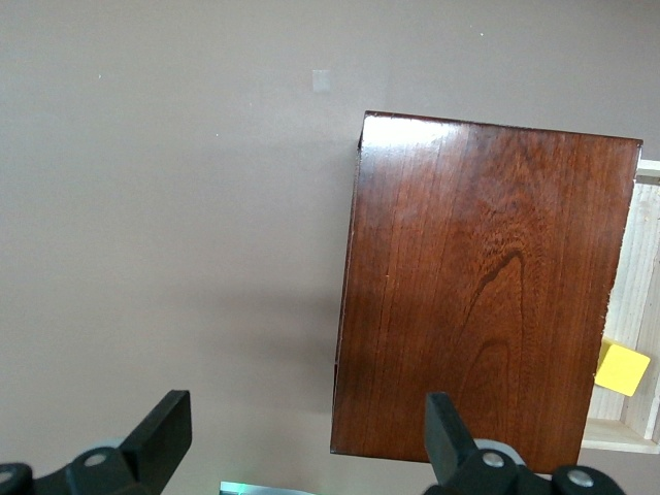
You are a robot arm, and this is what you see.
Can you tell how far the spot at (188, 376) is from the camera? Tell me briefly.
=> About 62.0 cm.
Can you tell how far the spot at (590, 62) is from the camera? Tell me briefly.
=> About 54.9 cm.
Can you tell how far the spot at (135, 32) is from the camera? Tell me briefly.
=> About 55.1 cm.
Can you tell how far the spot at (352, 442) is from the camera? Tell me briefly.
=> About 40.5 cm.
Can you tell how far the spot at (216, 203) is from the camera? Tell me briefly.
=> About 58.4 cm.
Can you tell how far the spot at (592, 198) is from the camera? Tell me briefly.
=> About 37.0 cm.
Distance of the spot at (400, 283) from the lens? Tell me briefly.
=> It's about 38.3 cm away.
